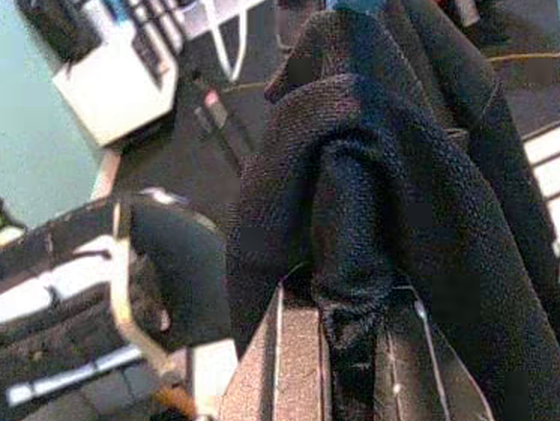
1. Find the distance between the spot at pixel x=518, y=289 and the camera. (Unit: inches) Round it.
Close to 4 in.
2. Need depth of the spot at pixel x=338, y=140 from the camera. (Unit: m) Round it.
Somewhere near 0.09 m.
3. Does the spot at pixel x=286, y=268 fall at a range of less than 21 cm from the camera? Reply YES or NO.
YES.
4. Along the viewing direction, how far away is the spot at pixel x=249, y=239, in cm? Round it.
10 cm from the camera.
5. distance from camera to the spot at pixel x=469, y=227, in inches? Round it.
Estimated at 4 in.
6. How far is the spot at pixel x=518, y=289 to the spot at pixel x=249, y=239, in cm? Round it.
Estimated: 5 cm.
